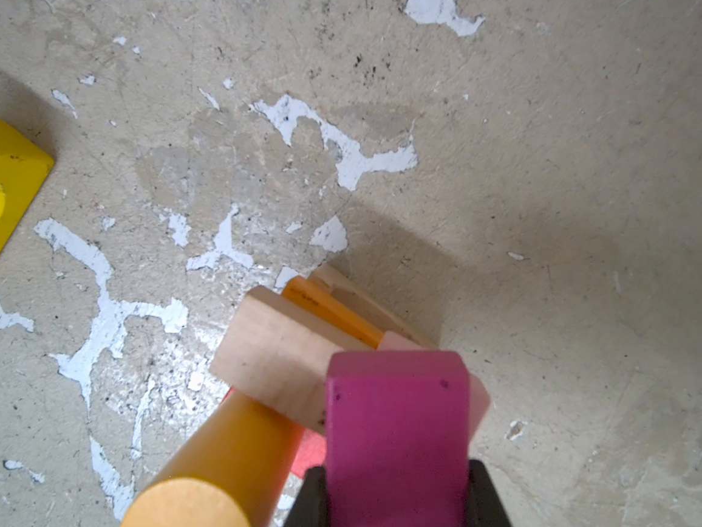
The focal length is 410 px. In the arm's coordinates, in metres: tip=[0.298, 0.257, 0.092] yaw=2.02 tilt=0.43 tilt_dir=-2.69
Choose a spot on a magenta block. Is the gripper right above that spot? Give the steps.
Magenta block: pixel (396, 432)
Spot straight below the gripper: (381, 493)
Offset right in the image ≈ 0.003 m
Offset up in the image ≈ 0.018 m
Image right, in the arm's axes = (cos(yaw), sin(yaw)) = (cos(2.02), sin(2.02)) = (-0.434, 0.901)
Image up, in the arm's axes = (-sin(yaw), cos(yaw)) = (-0.901, -0.434)
Move = offset right * image right + offset up * image up = 0.003 * (-0.434, 0.901) + 0.018 * (-0.901, -0.434) = (-0.018, -0.005) m
Target = tip + move = (0.298, 0.257) + (-0.018, -0.005) = (0.280, 0.252) m
Length of the move = sqrt((-0.018)^2 + (-0.005)^2) = 0.019 m
Lined up (within 0.02 m)? 0.019 < 0.02, so yes
